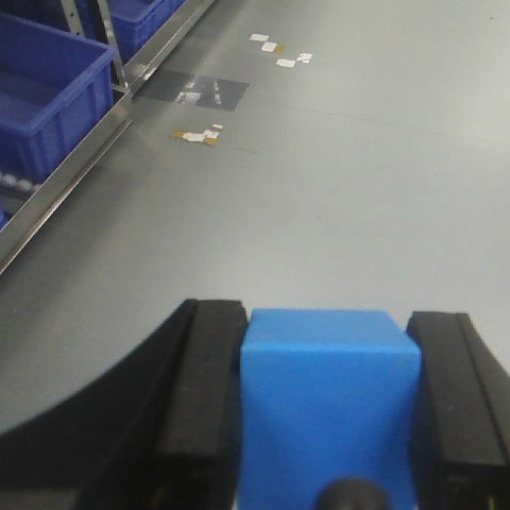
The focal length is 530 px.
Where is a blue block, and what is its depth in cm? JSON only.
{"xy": [329, 404], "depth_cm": 10.8}
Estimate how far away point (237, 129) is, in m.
1.670
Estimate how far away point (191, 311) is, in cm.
11.5
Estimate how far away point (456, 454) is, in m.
0.082
